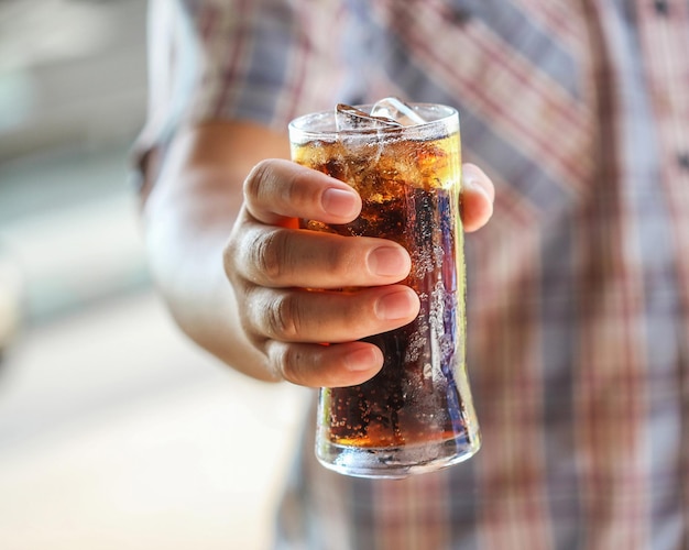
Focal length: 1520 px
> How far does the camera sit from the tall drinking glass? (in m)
~0.562 meters
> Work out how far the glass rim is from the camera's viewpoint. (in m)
~0.591 meters
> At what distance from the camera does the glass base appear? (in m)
~0.566 meters
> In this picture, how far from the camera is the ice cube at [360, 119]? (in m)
~0.555 meters
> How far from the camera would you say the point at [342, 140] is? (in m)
~0.551 meters
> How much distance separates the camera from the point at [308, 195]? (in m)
~0.527 meters
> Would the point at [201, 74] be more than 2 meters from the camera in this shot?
no
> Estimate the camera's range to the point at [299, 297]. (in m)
~0.544 meters
